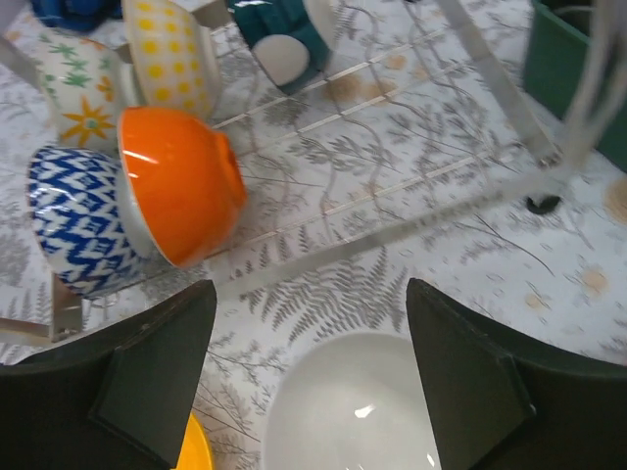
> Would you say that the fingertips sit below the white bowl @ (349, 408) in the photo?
no
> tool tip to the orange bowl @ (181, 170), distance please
12.5 cm
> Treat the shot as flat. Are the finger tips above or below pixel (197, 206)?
below
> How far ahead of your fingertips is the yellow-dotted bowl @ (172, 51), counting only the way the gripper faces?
20.4 cm
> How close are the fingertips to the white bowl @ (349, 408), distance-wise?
14.0 cm
